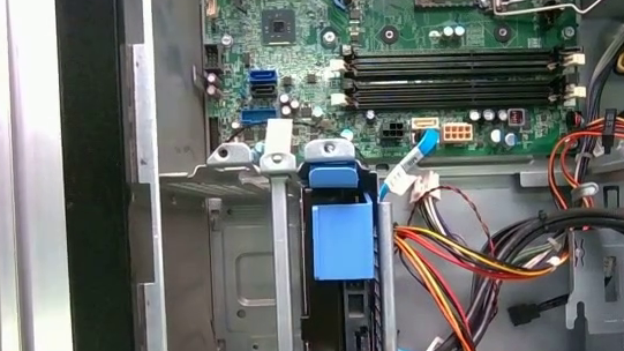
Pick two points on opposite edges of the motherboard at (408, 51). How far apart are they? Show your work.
Real size: about 23.2 cm
Endpoints: (205, 51), (568, 51)
Apparent size = 568 - 205 = 363 px
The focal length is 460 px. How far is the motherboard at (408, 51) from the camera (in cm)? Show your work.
Distance from the camera = focal length * real size / apparent size = 460 * 23.2 / 363 = 29.4 cm
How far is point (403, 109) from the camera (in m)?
0.29
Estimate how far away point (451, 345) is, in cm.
24.6
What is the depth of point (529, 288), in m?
0.32
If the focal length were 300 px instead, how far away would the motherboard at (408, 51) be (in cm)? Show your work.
Distance from the camera = focal length * real size / apparent size = 300 * 23.2 / 363 = 19.2 cm
